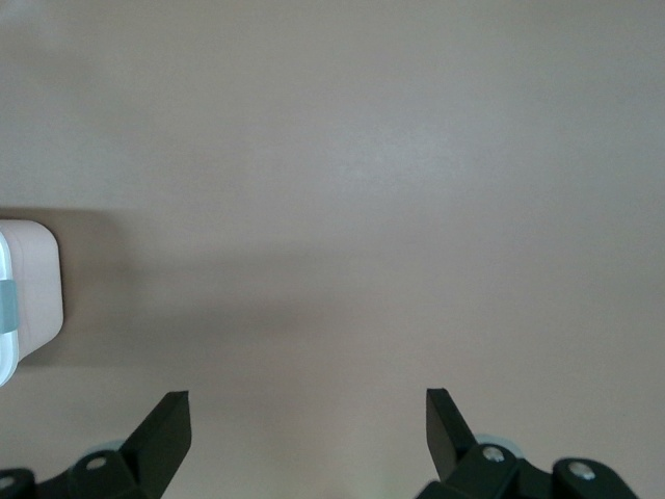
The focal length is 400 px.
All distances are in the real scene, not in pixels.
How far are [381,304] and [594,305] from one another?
0.344 m

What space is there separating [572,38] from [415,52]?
9.15 inches

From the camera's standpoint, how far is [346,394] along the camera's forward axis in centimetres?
66.3

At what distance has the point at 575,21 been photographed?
0.584 meters

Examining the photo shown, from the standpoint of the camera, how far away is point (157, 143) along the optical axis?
0.608 m

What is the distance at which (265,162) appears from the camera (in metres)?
0.612

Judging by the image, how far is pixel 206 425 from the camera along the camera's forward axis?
2.196 ft

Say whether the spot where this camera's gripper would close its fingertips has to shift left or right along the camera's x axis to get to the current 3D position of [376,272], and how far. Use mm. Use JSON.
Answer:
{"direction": "right", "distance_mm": 77}

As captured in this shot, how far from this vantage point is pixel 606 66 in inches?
23.33

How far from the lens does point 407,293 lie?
2.098ft

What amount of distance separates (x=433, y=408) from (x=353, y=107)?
0.537 m

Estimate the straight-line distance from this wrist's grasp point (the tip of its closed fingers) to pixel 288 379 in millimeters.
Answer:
522

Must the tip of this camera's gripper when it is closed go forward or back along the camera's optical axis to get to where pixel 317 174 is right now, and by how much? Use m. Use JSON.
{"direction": "forward", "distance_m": 0.451}

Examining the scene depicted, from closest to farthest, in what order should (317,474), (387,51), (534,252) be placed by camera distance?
(387,51) < (534,252) < (317,474)

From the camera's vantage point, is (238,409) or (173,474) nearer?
(173,474)

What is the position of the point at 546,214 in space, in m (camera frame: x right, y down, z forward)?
(0.329, -0.057, 0.623)

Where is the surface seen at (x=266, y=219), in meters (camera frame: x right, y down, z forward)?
(-0.106, -0.048, 0.624)

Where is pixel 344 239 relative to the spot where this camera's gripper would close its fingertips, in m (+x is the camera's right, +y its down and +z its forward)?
(0.026, -0.078, 0.464)

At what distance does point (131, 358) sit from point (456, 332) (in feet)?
1.743

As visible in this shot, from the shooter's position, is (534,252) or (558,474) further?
(534,252)

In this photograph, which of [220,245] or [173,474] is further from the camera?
[220,245]

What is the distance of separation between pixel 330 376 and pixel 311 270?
17.9cm

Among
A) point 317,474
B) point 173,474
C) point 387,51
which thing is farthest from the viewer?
point 317,474

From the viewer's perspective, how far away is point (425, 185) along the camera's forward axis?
61.7 cm

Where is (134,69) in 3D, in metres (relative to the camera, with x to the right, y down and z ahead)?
(-0.298, -0.271, 0.593)

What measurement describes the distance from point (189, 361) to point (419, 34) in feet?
2.030

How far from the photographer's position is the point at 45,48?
1.931 ft
